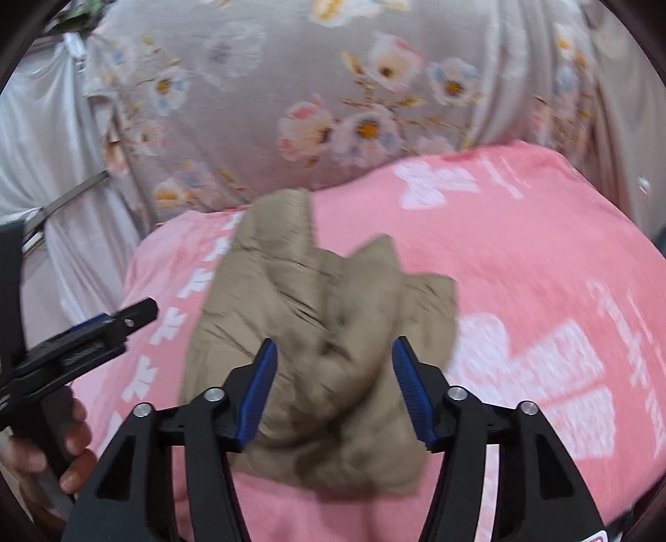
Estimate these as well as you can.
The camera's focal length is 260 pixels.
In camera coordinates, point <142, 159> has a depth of 66cm.
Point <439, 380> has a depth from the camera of 8cm.
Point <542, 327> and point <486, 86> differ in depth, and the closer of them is point <542, 327>.
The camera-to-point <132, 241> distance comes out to 75cm.
